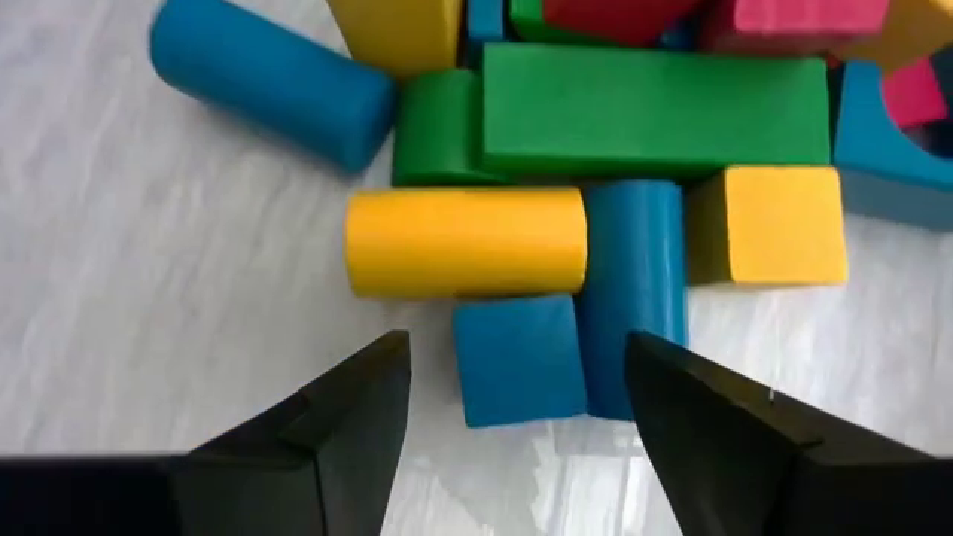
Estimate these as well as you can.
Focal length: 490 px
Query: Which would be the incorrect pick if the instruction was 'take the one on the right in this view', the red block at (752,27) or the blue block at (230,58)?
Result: the blue block
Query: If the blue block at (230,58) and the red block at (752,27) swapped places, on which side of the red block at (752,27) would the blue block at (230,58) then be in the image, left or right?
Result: right
